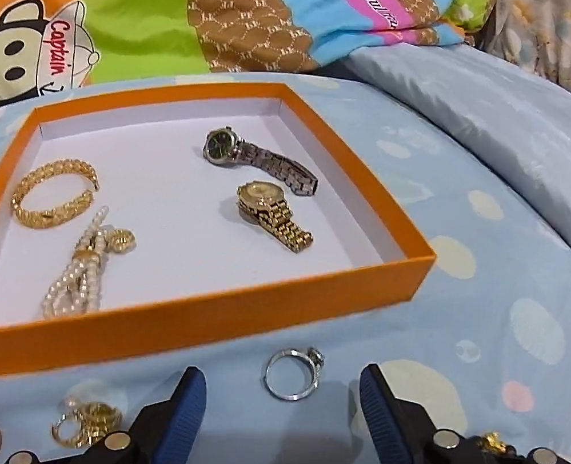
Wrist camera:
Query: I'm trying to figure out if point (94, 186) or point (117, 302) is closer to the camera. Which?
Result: point (117, 302)
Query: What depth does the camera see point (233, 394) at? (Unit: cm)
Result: 11.6
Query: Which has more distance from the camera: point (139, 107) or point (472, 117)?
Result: point (472, 117)
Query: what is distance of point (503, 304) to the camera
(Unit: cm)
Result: 17.1
